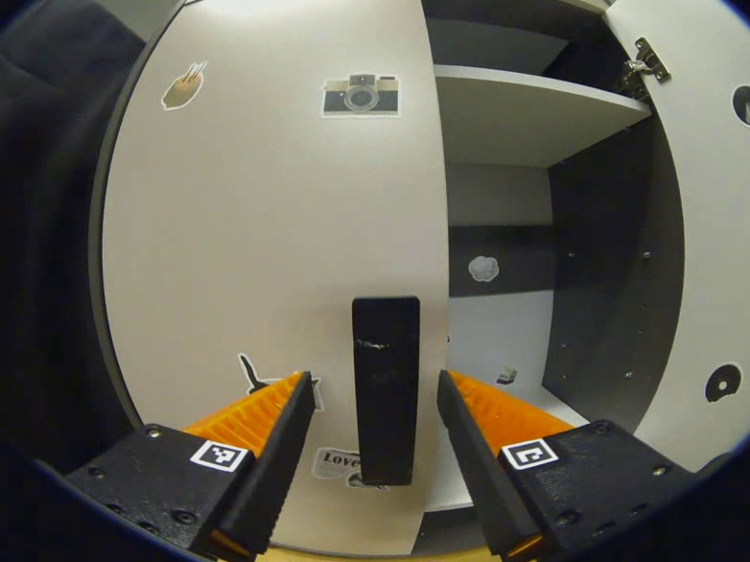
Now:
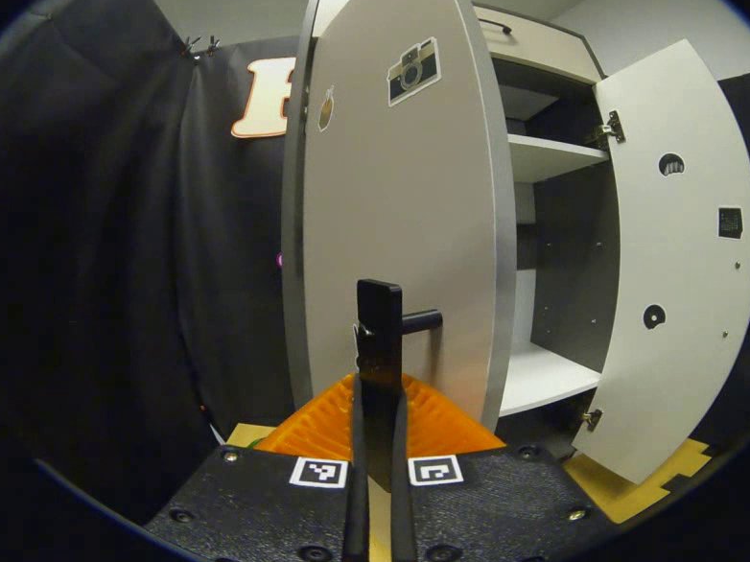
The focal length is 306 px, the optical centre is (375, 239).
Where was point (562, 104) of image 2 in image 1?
[575, 47]
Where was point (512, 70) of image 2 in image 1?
out of view
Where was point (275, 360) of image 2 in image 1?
hidden
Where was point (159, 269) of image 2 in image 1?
hidden
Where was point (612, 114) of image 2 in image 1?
[639, 44]
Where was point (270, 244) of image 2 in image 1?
hidden
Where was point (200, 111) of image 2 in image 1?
hidden
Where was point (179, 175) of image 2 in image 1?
hidden
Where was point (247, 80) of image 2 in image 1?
hidden
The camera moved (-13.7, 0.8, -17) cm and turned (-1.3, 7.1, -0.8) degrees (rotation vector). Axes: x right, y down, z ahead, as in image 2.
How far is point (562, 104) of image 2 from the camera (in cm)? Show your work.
Same point in image 1: (575, 47)
Lens distortion: too large to triangulate
Estimated depth ~ 46.8 cm
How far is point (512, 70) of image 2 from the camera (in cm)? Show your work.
Same point in image 1: out of view, so can't triangulate
Estimated depth ~ 38.2 cm
